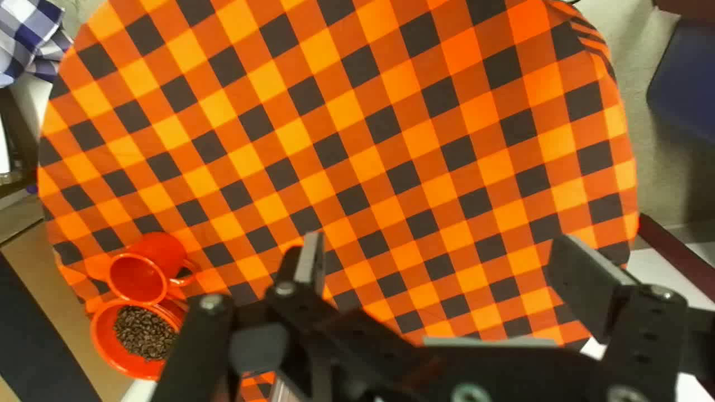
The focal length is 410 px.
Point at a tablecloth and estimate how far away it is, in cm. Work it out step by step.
Position in the image: (347, 162)
Endpoints: (38, 172), (635, 172)
Apparent span = 635 − 38 = 597 px
Actual span ≈ 85.2 cm
Depth = focal length × actual span ÷ apparent span = 410 × 85.2 ÷ 597 = 58.5 cm
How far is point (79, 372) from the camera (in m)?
0.99
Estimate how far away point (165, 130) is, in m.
0.57
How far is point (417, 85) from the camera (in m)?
0.52
